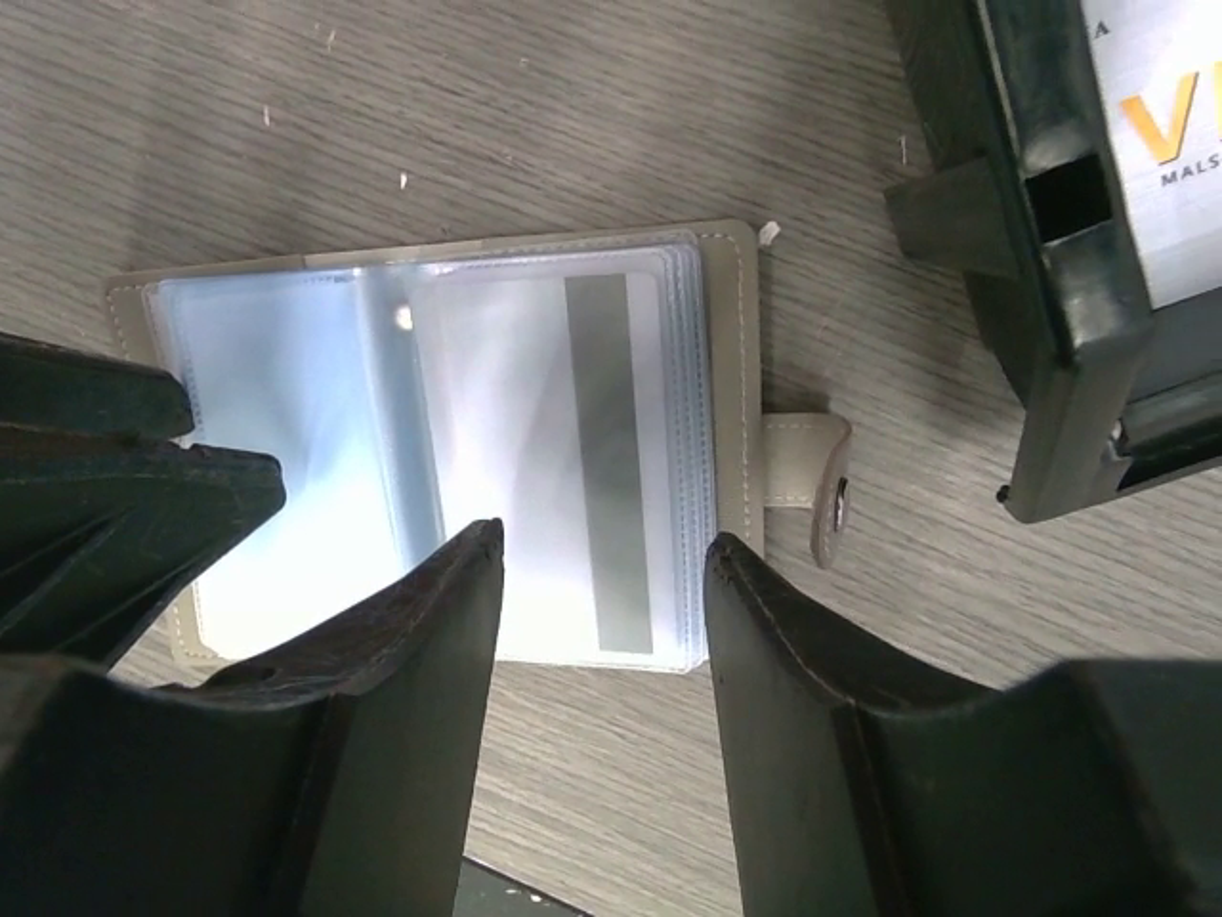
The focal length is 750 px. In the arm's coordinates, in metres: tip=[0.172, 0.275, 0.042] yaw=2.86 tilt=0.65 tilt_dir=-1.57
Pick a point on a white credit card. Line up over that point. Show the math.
White credit card: pixel (1156, 48)
Where the gripper would land: (618, 518)
Gap right in the image ≈ 0.088 m
Gap up in the image ≈ 0.088 m
Image right, in the arm's axes = (cos(yaw), sin(yaw)) = (cos(2.86), sin(2.86)) = (-0.961, 0.278)
Image up, in the arm's axes = (-sin(yaw), cos(yaw)) = (-0.278, -0.961)
Move = gap right × image right + gap up × image up = 0.088 × (-0.961, 0.278) + 0.088 × (-0.278, -0.961) = (-0.109, -0.060) m
Goal = tip + move = (0.172, 0.275) + (-0.109, -0.060) = (0.063, 0.215) m
Length of the move = √((-0.109)² + (-0.060)²) = 0.124 m
Lined up before the move (within 0.02 m)? 0.124 ≥ 0.02, so no
